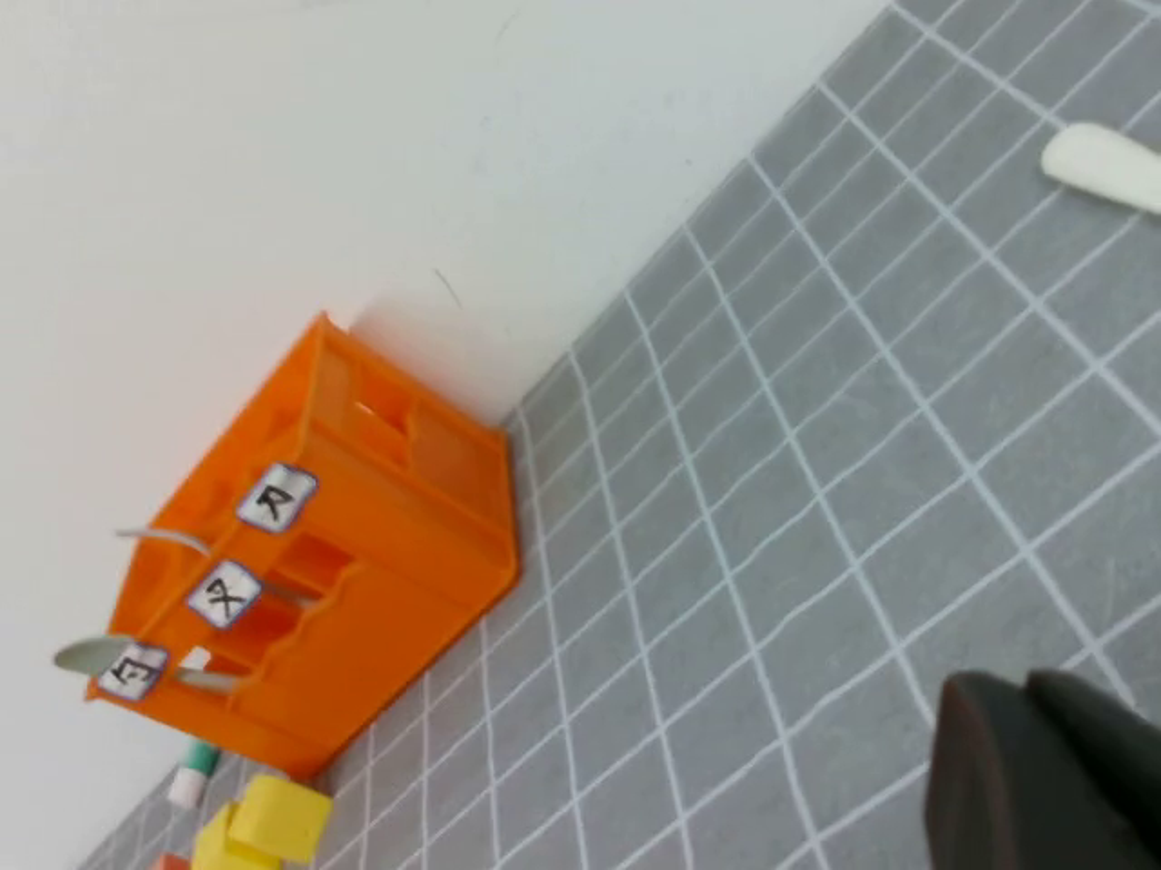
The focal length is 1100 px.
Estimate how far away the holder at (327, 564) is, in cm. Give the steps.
True span ~ 21.7 cm
Opposite edges: (176, 727), (454, 406)
Apparent span = sqrt((454 - 176)**2 + (727 - 406)**2) = 425 px
Depth = focal length * true span / apparent span = 1100 * 21.7 / 425 = 56.2 cm
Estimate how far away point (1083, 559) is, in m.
0.309
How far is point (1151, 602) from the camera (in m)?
0.288
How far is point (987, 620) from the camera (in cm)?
32.3
